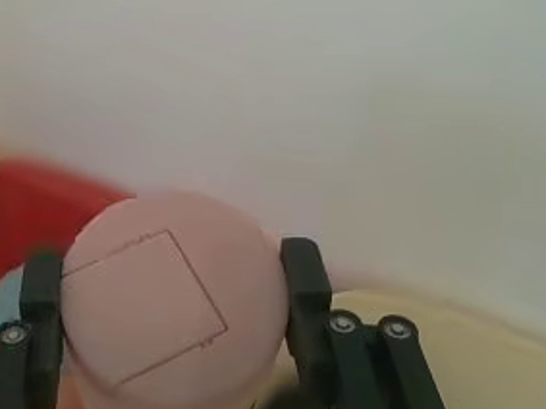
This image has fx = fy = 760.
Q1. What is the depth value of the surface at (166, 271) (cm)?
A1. 16.4 cm

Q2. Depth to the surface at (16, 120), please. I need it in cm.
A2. 45.6 cm

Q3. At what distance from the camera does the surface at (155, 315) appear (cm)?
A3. 16.0 cm

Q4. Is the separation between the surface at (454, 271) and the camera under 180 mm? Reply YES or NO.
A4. NO

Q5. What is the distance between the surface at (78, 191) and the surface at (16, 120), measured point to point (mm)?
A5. 121 mm

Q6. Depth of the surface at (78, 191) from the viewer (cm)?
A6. 36.4 cm

